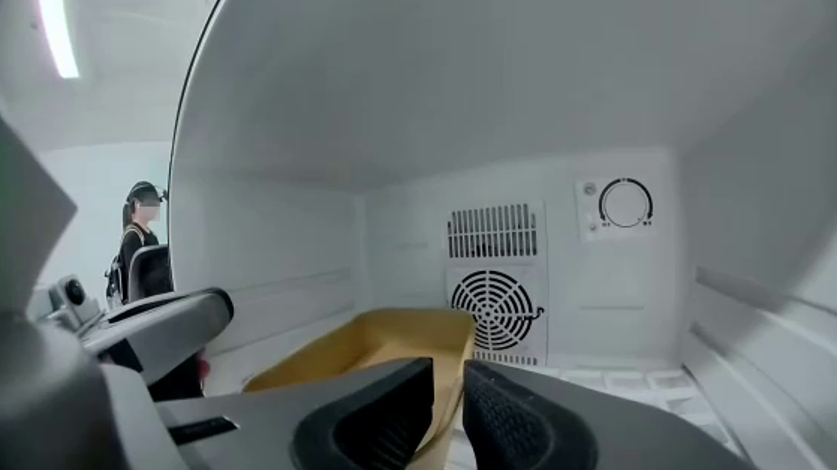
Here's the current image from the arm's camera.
Before I do anything, I need to know how wide the vent at (487, 232) is. I need it in cm.
=> approximately 4.7 centimetres
Could you tell me how long the vent at (487, 232) is in the real world, in cm?
=> approximately 8.9 centimetres
What depth would a depth sensor at the camera report for the vent at (487, 232), in cm?
=> approximately 21.5 centimetres
